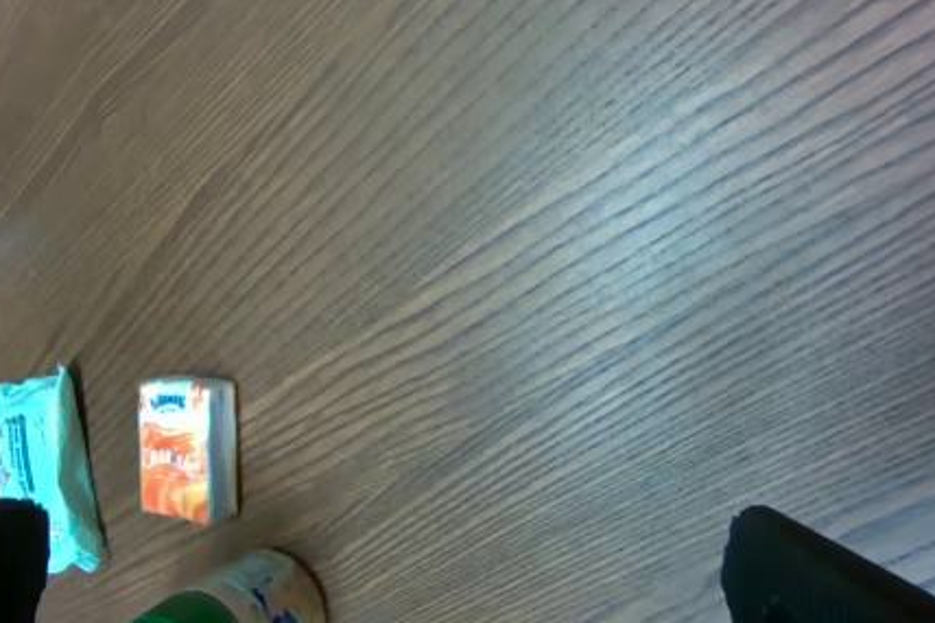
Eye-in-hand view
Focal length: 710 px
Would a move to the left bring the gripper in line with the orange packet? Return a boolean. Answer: true
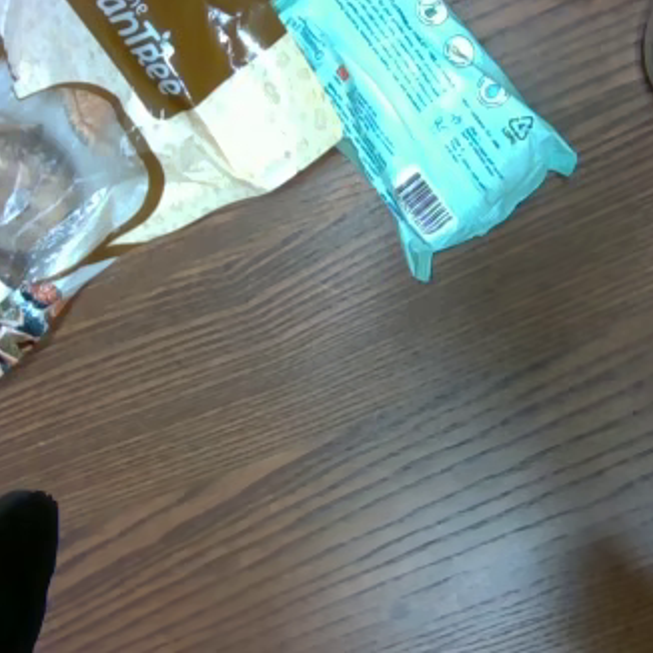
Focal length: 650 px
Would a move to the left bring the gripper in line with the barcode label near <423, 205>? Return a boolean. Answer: false
